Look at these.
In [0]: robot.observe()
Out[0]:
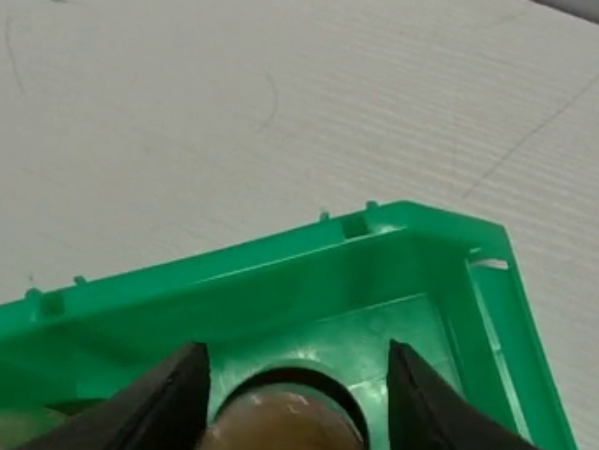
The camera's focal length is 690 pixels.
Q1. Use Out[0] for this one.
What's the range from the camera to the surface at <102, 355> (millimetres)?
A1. About 218mm.

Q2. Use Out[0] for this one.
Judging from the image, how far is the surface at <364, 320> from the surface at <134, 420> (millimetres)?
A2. About 171mm.

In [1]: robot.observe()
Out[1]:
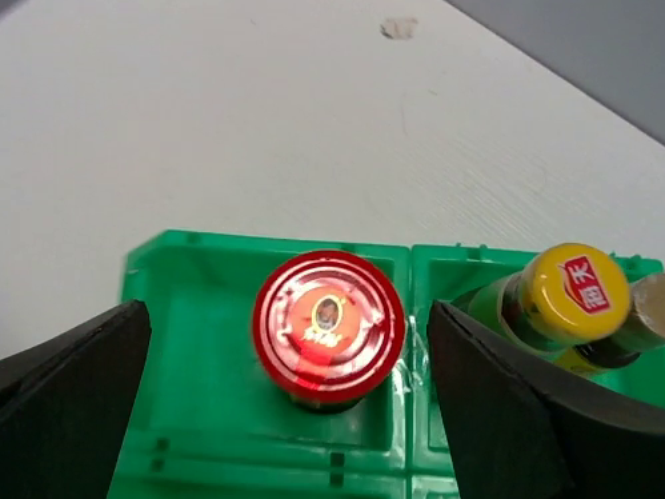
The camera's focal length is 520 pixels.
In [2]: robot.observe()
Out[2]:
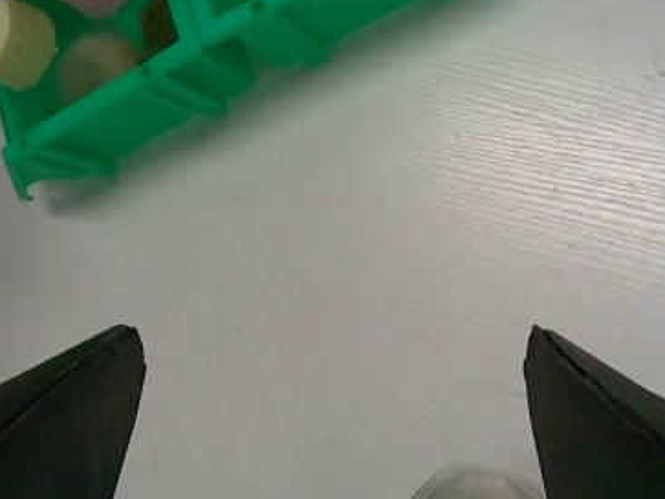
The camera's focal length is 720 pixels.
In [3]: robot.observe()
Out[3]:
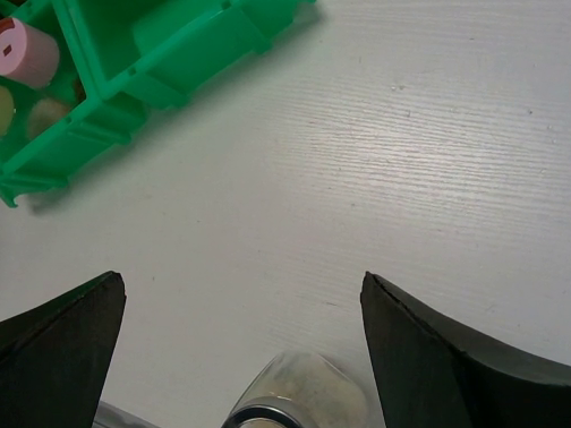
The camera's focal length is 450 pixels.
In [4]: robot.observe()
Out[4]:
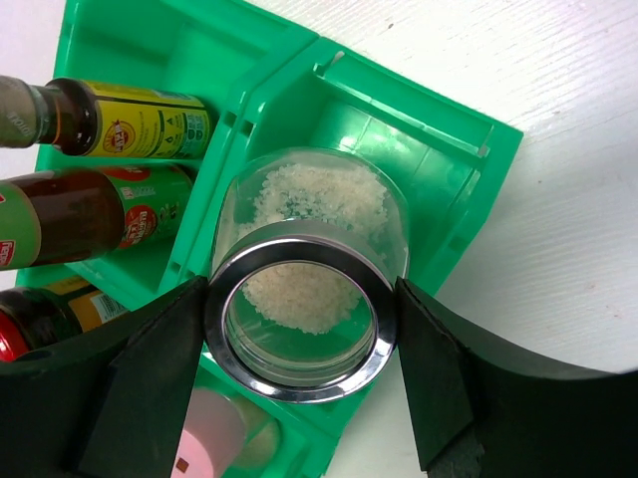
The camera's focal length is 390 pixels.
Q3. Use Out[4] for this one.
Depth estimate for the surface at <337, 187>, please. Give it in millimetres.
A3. About 157mm.

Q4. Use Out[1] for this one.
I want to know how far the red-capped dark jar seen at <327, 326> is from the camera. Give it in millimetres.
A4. About 221mm.

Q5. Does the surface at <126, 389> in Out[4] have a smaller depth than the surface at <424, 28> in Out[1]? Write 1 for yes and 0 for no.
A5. 1

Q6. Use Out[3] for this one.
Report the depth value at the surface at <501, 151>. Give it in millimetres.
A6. About 324mm.

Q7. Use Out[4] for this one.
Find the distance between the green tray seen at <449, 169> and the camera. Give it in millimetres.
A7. About 231mm.

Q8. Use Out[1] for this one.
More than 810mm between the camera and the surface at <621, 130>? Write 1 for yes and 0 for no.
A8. 0

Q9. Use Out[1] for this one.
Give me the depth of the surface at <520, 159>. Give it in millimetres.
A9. About 407mm.

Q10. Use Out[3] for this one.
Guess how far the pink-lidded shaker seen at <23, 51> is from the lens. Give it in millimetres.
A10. About 336mm.

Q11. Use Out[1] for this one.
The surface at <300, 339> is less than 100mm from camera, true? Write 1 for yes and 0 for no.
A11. 0

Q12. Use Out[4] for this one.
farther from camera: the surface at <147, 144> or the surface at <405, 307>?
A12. The surface at <147, 144>.

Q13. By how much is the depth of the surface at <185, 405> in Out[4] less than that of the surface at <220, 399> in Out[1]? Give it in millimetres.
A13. 213mm.

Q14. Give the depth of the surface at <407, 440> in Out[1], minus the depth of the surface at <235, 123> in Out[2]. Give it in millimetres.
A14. -192mm.

